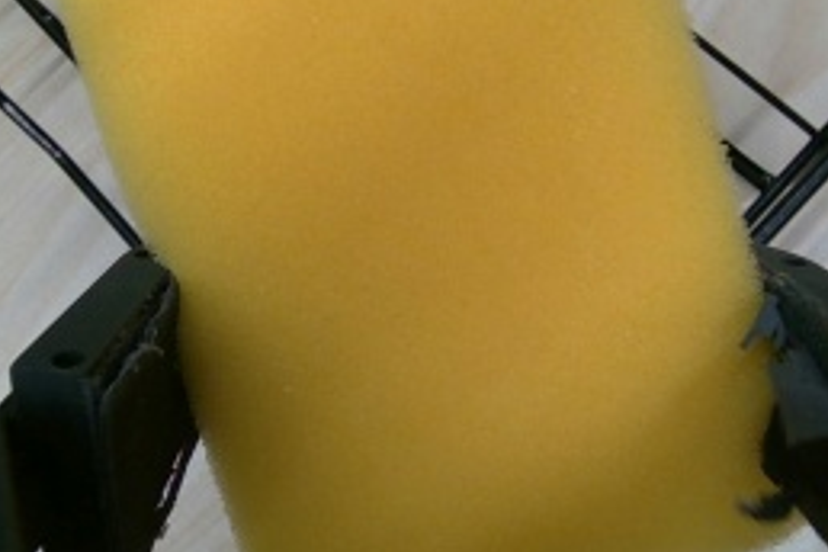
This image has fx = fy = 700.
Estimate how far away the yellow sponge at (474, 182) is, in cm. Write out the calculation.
Real size ≈ 6.9 cm
Edges: (170, 268), (710, 116)
Apparent size = √((710 − 170)² + (268 − 116)²) = 561 px
Depth = focal length × real size ÷ apparent size = 700 × 6.9 ÷ 561 = 8.6 cm
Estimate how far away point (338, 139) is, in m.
0.080
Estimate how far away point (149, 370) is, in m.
0.075
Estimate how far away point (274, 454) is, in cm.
8.3
